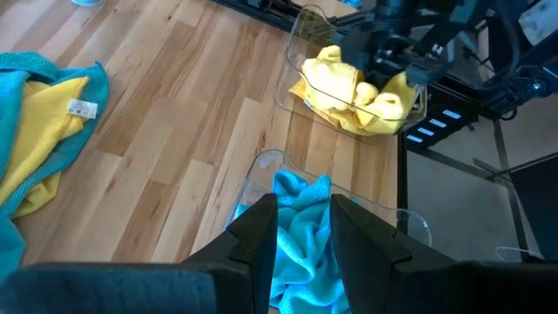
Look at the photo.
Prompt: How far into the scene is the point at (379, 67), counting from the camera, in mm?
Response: About 424 mm from the camera.

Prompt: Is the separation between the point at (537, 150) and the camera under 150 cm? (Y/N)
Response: N

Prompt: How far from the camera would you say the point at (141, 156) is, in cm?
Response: Maybe 40.2 cm.

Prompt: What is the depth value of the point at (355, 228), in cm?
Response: It's 7.8 cm away.

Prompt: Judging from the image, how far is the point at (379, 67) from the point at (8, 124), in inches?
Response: Around 18.9 in.

